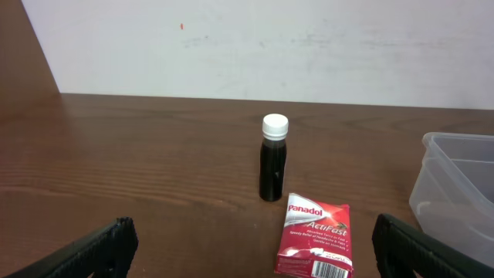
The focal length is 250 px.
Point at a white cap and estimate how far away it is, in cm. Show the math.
Location: (275, 122)
Edges: (275, 113), (275, 140)
Size in the image = 140 − 113 = 27 px
Real size ≈ 3.2 cm
Distance from the camera = focal length × real size / size in the image = 250 × 3.2 / 27 = 29.6 cm
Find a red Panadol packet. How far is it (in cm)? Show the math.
Location: (314, 253)
Edges: (282, 232), (350, 245)
Size in the image = √((350 − 282)² + (245 − 232)²) = 69 px
Real size ≈ 6.6 cm
Distance from the camera = focal length × real size / size in the image = 250 × 6.6 / 69 = 23.9 cm
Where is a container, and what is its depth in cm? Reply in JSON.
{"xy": [451, 199], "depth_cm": 25.1}
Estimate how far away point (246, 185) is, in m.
0.359
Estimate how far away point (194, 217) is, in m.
0.312
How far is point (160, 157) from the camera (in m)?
0.418
